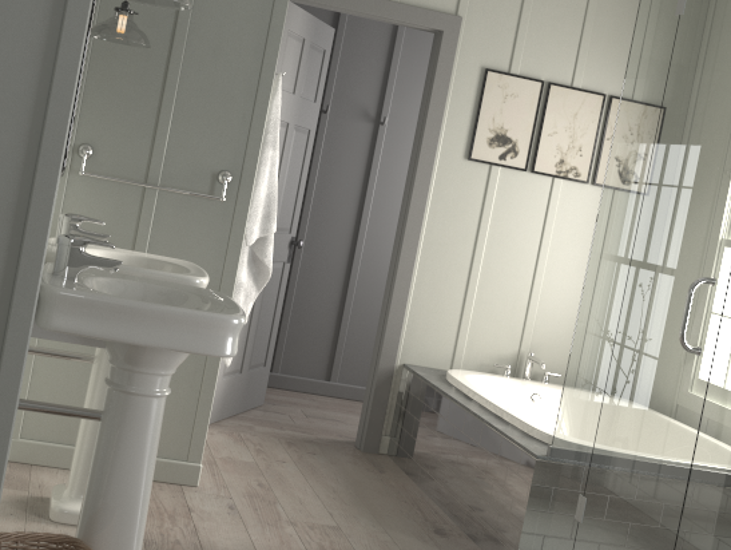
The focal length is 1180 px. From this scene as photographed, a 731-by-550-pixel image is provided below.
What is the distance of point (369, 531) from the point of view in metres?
4.58

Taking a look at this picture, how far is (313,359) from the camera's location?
7.17 metres

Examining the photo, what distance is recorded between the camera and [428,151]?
5.81m

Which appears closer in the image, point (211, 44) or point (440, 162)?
point (211, 44)

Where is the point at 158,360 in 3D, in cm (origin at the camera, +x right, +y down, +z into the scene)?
(-55, 23, 314)

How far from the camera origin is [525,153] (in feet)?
19.5

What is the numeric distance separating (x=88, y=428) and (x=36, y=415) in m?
0.63

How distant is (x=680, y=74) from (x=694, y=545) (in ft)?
4.84

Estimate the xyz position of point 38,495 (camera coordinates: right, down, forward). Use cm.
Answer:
(-116, 78, 415)

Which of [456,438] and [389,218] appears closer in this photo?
[456,438]

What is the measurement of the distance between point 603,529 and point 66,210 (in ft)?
7.34

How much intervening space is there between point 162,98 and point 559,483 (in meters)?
2.04

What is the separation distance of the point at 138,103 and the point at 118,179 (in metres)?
0.31

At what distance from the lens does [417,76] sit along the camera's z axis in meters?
7.12

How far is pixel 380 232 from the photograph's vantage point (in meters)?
7.18

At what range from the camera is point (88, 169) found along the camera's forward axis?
444 centimetres

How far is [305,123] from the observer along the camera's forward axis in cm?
624

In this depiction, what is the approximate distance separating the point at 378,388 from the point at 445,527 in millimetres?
1158

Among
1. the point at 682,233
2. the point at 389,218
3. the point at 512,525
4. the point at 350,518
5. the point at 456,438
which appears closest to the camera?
the point at 682,233

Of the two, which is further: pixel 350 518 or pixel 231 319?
pixel 350 518

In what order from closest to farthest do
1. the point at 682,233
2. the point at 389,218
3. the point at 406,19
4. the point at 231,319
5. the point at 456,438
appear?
the point at 231,319
the point at 682,233
the point at 456,438
the point at 406,19
the point at 389,218

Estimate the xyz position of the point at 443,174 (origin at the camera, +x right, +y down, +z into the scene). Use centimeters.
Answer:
(38, -50, 586)

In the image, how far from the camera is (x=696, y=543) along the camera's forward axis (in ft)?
11.1
